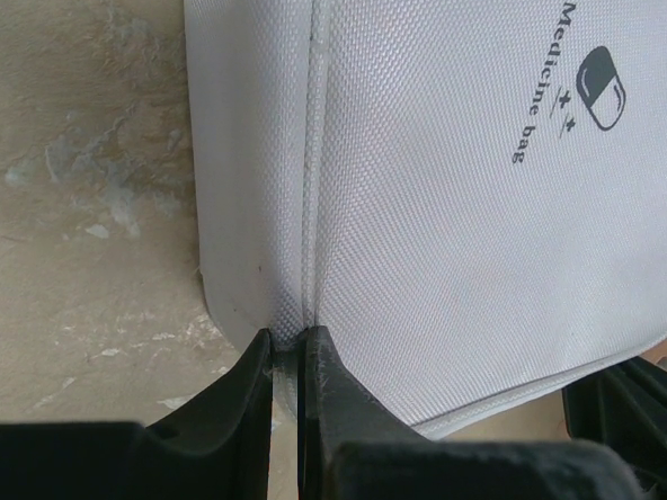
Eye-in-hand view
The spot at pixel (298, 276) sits 5 inches from the camera.
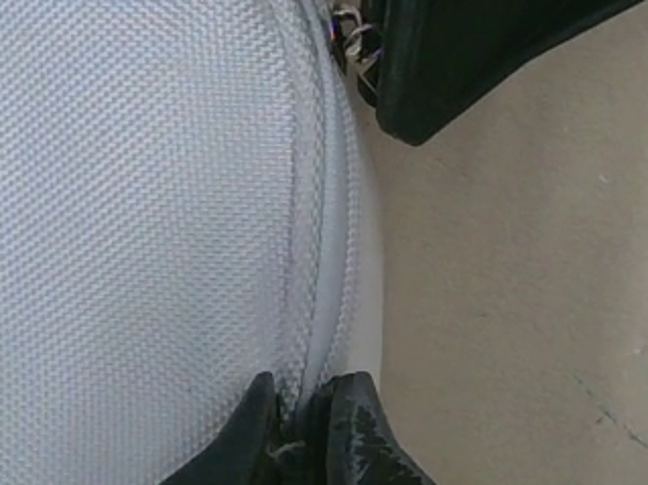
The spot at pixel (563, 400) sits 9 inches from the camera.
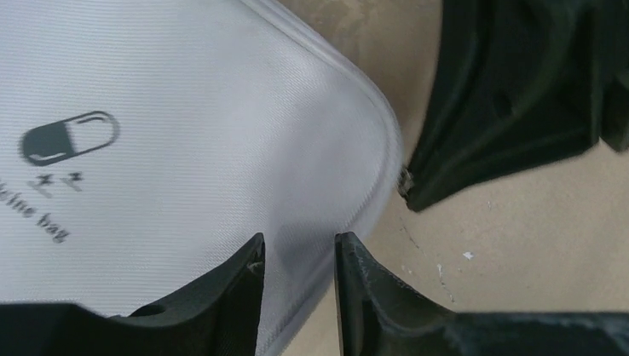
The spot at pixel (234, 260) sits 4 inches from the camera.
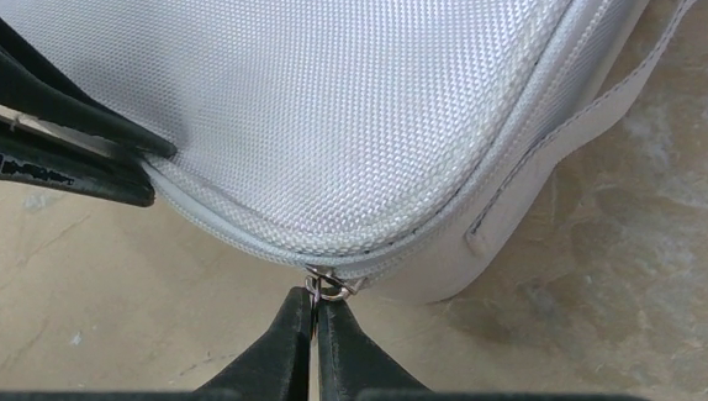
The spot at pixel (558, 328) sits 7 inches from the camera.
